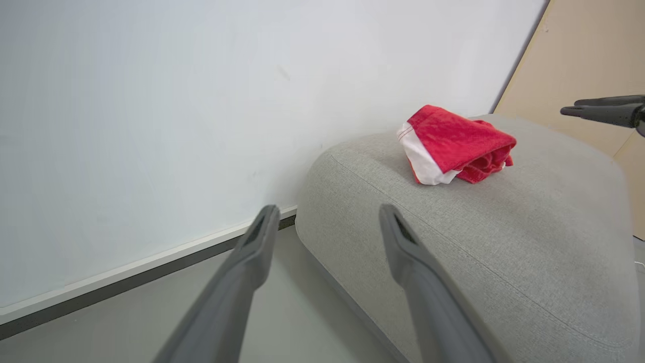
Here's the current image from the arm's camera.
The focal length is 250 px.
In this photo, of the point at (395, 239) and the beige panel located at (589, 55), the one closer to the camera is the point at (395, 239).
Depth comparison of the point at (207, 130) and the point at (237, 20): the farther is the point at (207, 130).
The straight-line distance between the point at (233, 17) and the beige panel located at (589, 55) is 1412 mm.
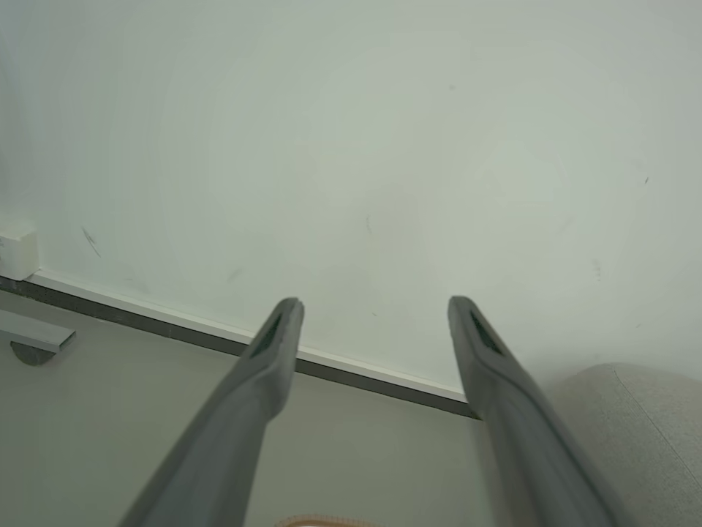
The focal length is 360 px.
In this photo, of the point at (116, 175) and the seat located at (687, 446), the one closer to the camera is the seat located at (687, 446).
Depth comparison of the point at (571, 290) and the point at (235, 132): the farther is the point at (571, 290).
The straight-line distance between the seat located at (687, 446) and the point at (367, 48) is 687 mm.
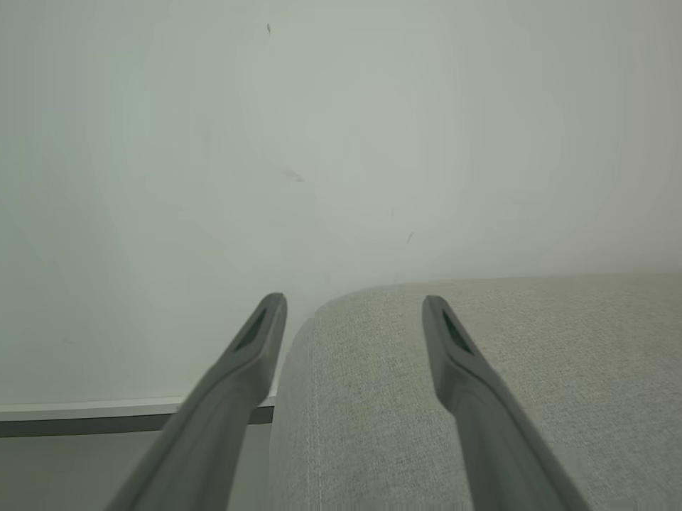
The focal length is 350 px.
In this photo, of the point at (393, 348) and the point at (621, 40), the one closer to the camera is the point at (393, 348).
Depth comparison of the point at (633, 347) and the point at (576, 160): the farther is the point at (576, 160).
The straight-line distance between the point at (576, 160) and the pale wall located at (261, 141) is 426 mm.
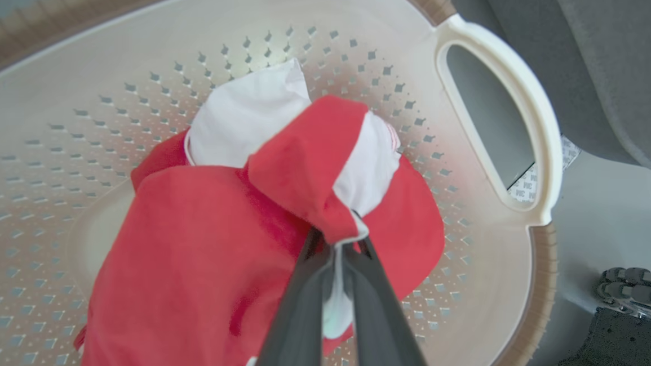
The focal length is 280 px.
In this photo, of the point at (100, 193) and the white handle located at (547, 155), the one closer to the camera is the white handle located at (547, 155).
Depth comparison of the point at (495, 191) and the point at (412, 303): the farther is the point at (412, 303).
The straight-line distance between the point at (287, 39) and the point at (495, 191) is 140 mm.
